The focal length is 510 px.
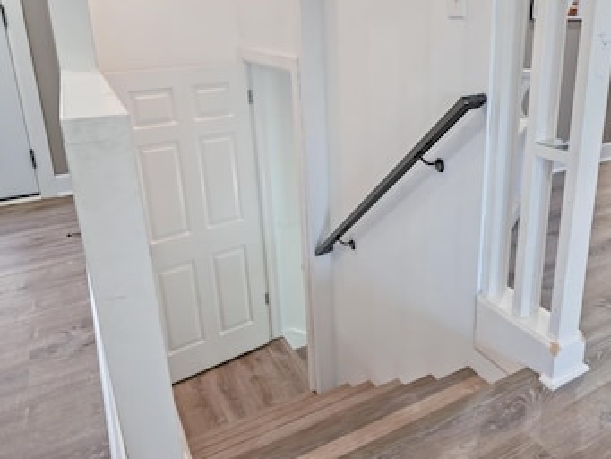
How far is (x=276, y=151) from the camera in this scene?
3680 millimetres

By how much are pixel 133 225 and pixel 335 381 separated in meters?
2.44

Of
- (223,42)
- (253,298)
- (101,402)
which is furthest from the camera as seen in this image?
(253,298)

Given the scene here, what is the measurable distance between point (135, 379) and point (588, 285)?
180 cm

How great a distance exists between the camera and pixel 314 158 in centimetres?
268

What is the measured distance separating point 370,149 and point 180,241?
5.76 ft

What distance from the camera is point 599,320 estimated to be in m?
1.82

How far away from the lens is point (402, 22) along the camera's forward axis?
1.85m

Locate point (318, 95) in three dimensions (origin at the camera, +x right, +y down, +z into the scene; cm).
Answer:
(7, -69, 255)

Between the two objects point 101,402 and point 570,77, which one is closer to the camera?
point 101,402

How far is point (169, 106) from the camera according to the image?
328 cm

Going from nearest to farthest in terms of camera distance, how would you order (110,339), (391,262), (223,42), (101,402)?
1. (110,339)
2. (101,402)
3. (391,262)
4. (223,42)

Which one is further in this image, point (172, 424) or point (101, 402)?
point (101, 402)

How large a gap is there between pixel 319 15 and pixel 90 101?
5.29ft

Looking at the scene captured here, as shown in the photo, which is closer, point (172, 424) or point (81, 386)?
point (172, 424)

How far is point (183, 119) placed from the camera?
10.9 feet

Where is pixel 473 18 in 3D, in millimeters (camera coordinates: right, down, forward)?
(536, -671, 1482)

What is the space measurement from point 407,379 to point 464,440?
3.22ft

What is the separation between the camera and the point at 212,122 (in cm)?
341

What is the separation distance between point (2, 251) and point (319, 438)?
1926 millimetres

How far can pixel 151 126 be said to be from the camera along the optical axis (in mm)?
3274

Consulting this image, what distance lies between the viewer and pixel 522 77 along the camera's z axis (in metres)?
1.44

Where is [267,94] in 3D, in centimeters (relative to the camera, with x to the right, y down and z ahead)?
(-24, -94, 349)
